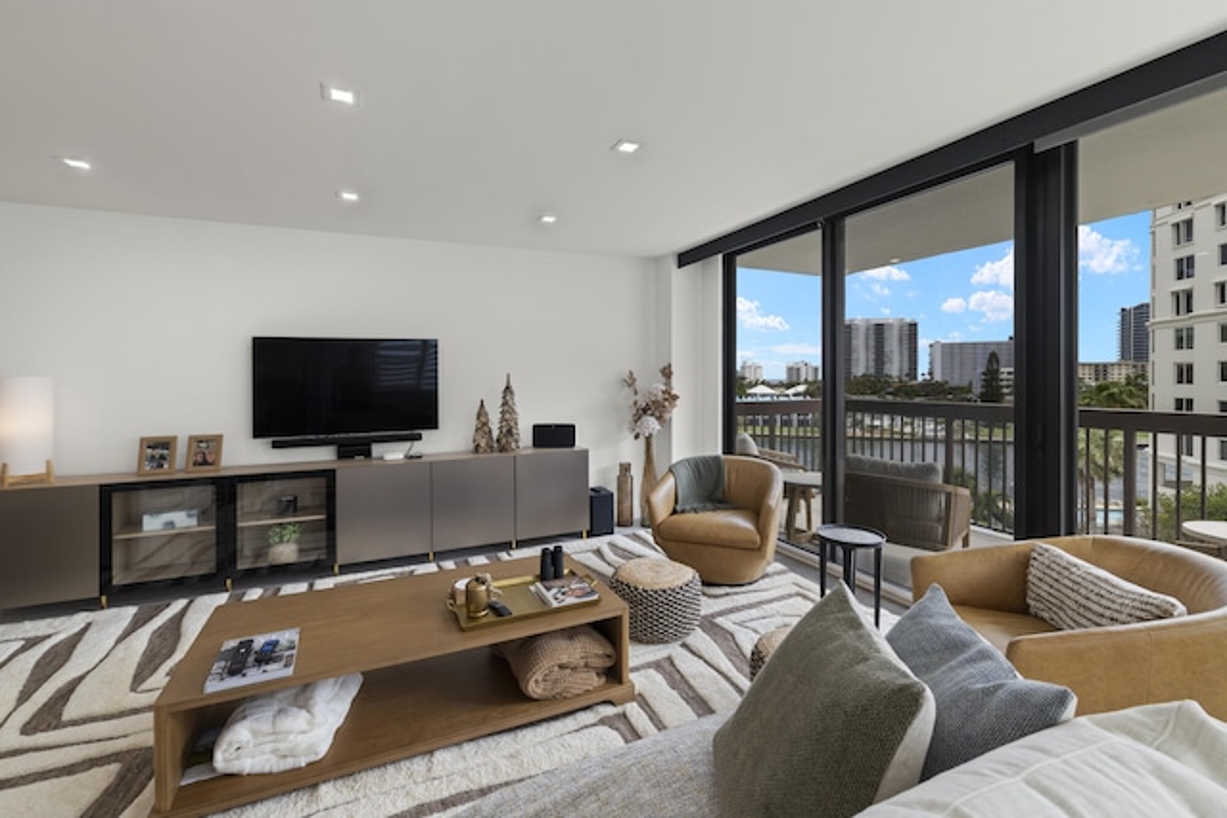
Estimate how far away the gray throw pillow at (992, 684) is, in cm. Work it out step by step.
Endpoints: (932, 585), (1000, 747)
Physical size ≈ 27.4 cm
Size in the image = √((1000 - 932)² + (747 - 585)²) = 176 px
Focal length ≈ 560 px
Depth = focal length × physical size / size in the image = 560 × 27.4 / 176 = 87.2 cm
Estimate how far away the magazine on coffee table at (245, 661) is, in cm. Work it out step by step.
Endpoints: (203, 691), (299, 630)
Physical size ≈ 35.4 cm
Size in the image = √((299 - 203)² + (691 - 630)²) = 114 px
Depth = focal length × physical size / size in the image = 560 × 35.4 / 114 = 173.9 cm
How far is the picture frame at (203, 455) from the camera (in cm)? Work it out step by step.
Endpoints: (204, 434), (203, 471)
Physical size ≈ 24.5 cm
Size in the image = √((204 - 203)² + (471 - 434)²) = 37 px
Depth = focal length × physical size / size in the image = 560 × 24.5 / 37 = 370.8 cm
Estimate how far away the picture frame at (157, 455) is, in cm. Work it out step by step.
Endpoints: (137, 455), (176, 455)
Physical size ≈ 24.9 cm
Size in the image = 176 - 137 = 39 px
Depth = focal length × physical size / size in the image = 560 × 24.9 / 39 = 357.5 cm
